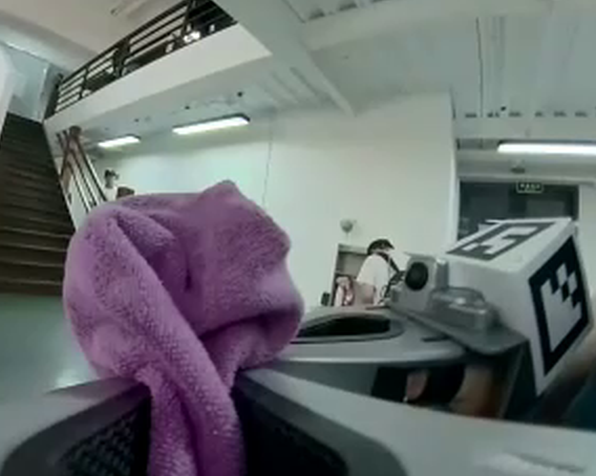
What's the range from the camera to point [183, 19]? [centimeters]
309.3 cm
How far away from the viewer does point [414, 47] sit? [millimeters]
2391 mm
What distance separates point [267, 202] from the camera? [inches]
147.4 in
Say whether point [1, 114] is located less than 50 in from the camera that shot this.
no
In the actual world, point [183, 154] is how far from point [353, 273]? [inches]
121.0 in
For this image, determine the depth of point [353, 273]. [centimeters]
315.2 cm
